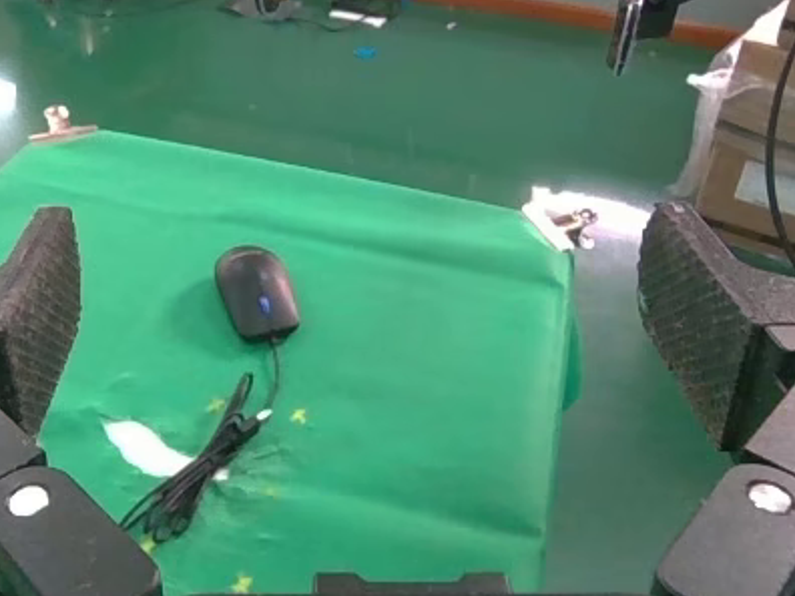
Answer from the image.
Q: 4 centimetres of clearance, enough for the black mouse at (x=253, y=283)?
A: No
